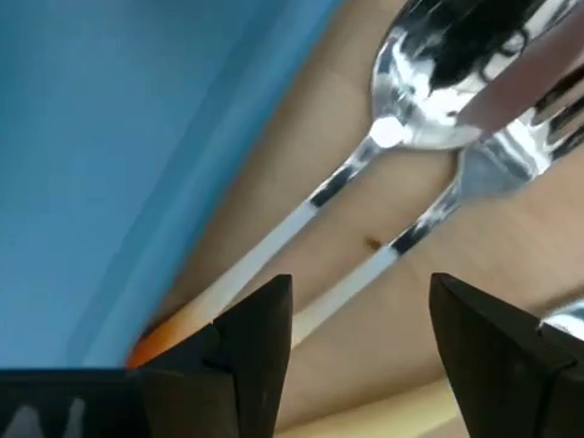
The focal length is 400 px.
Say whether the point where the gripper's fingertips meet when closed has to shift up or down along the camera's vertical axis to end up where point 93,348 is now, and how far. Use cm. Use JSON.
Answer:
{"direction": "down", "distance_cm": 2.4}

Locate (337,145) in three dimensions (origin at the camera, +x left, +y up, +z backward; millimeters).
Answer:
(-14, 22, -116)

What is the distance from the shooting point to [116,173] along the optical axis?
0.424ft

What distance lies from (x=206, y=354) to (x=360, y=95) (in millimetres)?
83

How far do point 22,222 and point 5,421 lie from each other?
0.117 meters

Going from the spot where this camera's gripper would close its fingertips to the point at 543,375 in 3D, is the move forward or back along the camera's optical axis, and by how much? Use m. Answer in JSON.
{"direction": "back", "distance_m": 0.051}

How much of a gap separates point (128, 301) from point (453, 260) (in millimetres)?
104

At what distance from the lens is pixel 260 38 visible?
0.115 m

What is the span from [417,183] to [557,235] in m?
0.046

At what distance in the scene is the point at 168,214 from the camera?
0.414ft

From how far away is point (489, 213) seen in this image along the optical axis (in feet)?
0.369

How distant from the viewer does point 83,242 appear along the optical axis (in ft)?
0.438

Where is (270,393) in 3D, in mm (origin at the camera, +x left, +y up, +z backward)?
(4, -36, -81)

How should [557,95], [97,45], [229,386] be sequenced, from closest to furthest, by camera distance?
1. [229,386]
2. [557,95]
3. [97,45]

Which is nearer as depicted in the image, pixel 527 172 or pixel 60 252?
pixel 527 172

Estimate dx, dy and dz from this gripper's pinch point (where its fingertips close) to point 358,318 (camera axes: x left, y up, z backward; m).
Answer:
(-0.002, -0.012, -0.013)

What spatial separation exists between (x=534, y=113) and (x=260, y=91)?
0.077 meters

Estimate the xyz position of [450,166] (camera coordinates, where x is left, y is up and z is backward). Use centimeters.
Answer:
(-4.7, 1.6, -11.2)

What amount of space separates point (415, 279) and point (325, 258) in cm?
2.8

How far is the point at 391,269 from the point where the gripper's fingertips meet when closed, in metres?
0.016

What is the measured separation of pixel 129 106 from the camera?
125 mm

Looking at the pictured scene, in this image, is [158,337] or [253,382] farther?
[158,337]

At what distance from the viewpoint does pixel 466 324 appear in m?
0.081

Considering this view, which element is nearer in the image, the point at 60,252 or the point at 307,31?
the point at 307,31

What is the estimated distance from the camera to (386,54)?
107 mm

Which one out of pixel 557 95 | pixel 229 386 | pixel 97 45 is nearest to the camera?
pixel 229 386

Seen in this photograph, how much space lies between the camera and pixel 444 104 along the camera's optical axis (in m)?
0.105
